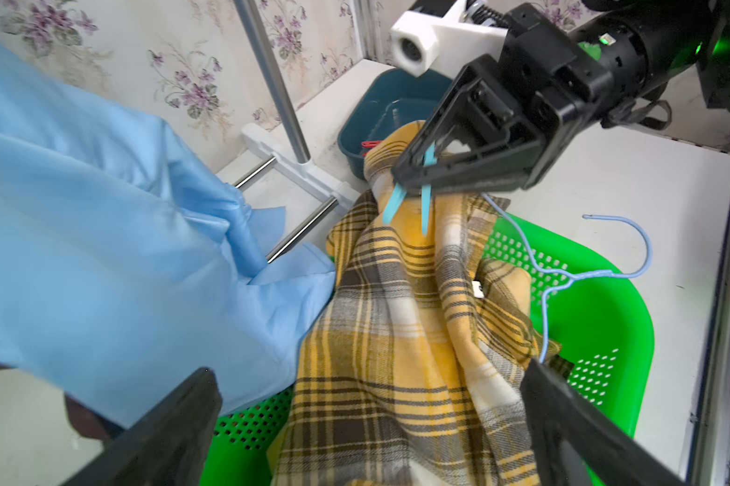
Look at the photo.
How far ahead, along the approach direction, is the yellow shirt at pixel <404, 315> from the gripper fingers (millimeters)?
about 120mm
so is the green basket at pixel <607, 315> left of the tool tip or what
no
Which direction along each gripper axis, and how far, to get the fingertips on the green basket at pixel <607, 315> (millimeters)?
right by 202mm, down by 114mm and forward by 137mm
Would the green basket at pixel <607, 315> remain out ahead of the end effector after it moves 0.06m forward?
yes
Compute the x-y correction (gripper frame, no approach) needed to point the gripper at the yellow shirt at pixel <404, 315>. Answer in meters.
right by 0.026m and down by 0.096m
